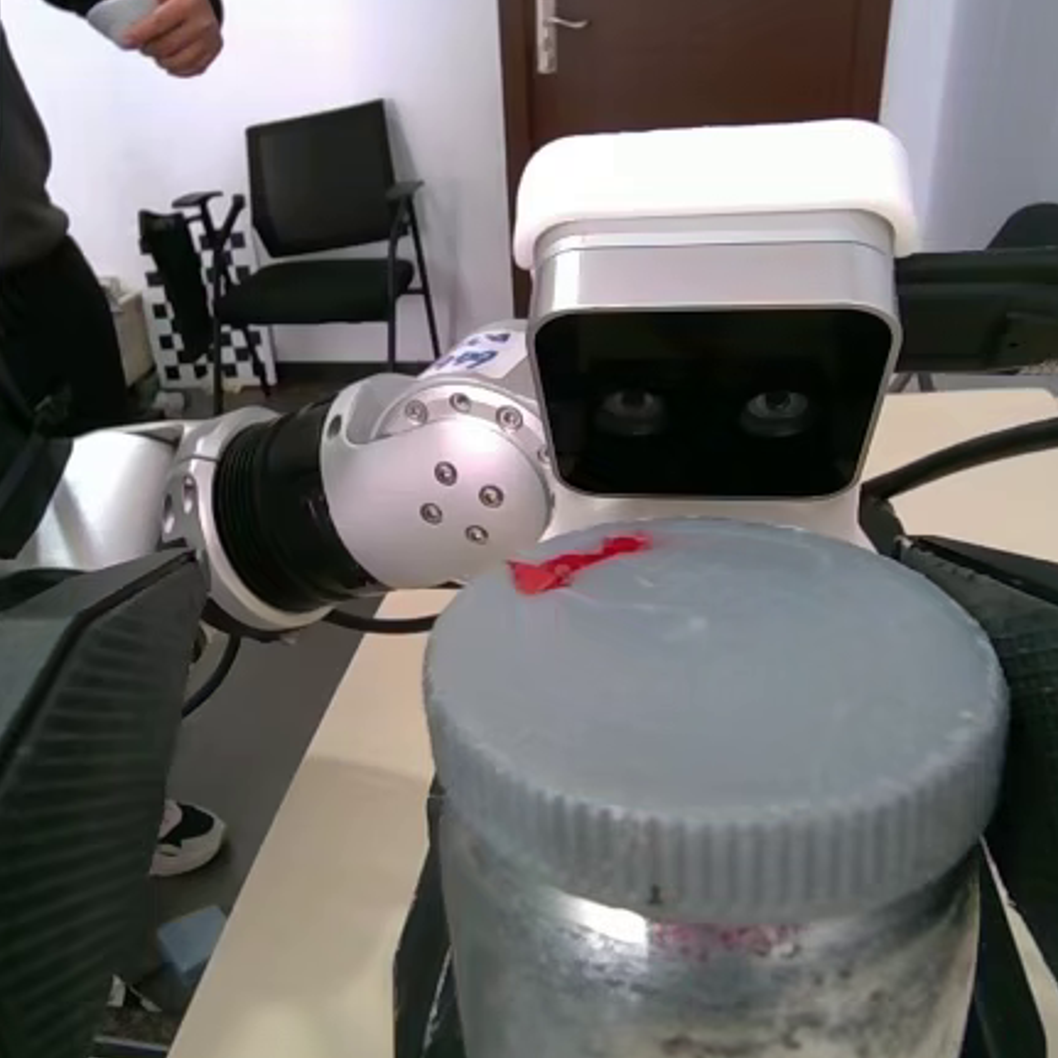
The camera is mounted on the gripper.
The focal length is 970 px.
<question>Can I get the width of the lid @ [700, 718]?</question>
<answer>about 4.3 cm</answer>
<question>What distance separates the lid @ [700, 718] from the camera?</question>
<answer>about 7.1 cm</answer>
